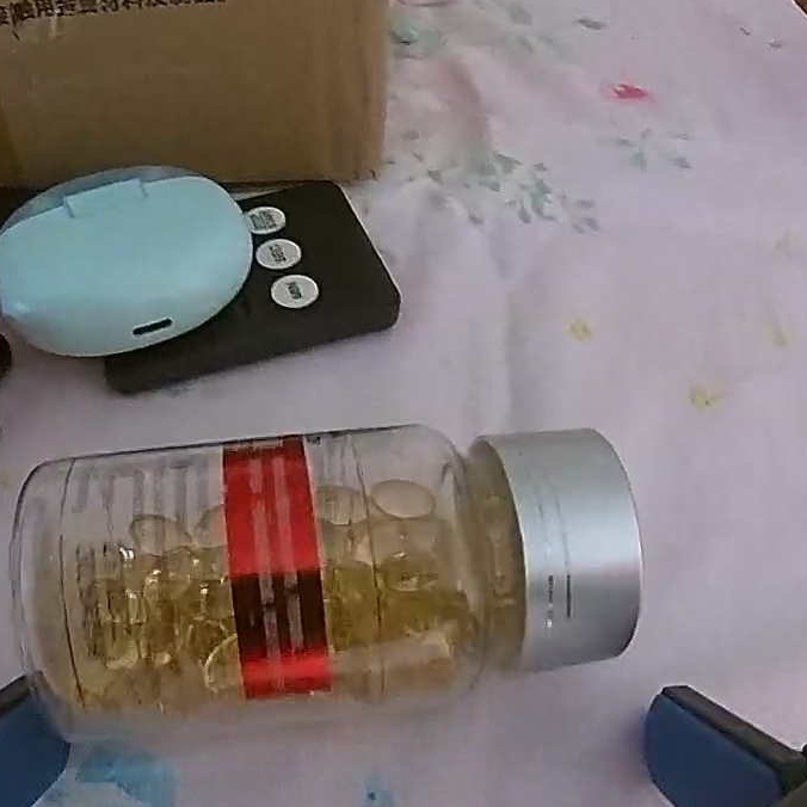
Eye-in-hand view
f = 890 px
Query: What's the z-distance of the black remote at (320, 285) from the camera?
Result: ~19.9cm
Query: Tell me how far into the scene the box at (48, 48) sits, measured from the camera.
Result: ~18.7cm
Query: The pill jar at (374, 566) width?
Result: ~3.6cm
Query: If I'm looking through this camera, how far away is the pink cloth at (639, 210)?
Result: ~23.4cm
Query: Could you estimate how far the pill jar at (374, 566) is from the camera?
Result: ~11.5cm
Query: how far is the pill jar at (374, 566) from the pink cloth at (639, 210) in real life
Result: ~16.6cm
